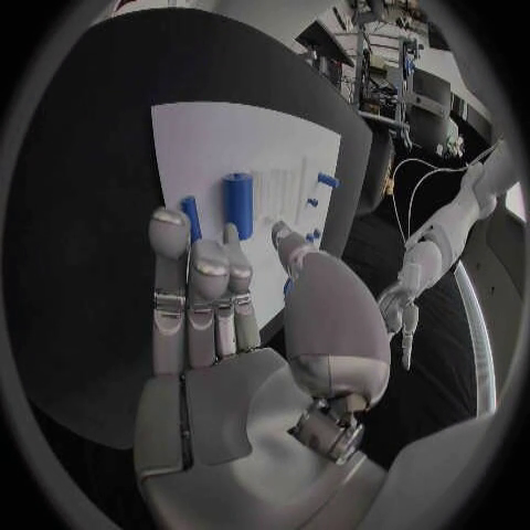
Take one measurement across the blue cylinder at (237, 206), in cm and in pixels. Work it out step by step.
Actual size ≈ 3.3 cm
Edge pixels: (223, 206), (253, 206)
Size in the image = 253 − 223 = 30 px
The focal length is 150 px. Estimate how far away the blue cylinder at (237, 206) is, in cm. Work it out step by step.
Depth = focal length × actual size / size in the image = 150 × 3.3 / 30 = 16.5 cm
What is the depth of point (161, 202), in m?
0.13
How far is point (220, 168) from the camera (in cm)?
14.9
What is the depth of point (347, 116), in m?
0.27
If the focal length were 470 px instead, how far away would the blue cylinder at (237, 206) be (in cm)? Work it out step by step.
Depth = focal length × actual size / size in the image = 470 × 3.3 / 30 = 51.7 cm
